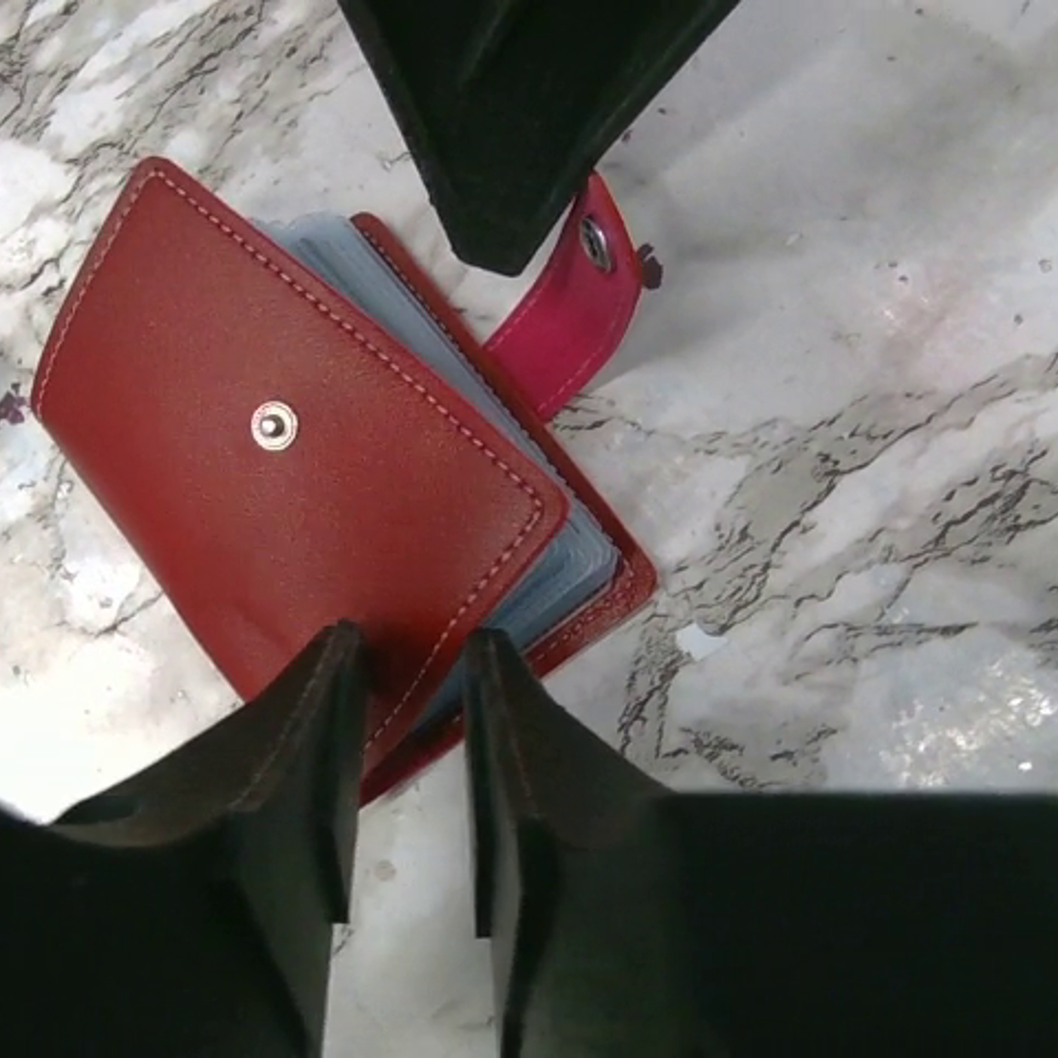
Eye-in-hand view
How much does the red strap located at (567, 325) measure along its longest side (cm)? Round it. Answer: 4 cm
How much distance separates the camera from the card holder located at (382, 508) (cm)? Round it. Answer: 15 cm
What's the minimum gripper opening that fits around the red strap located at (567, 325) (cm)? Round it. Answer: 2 cm
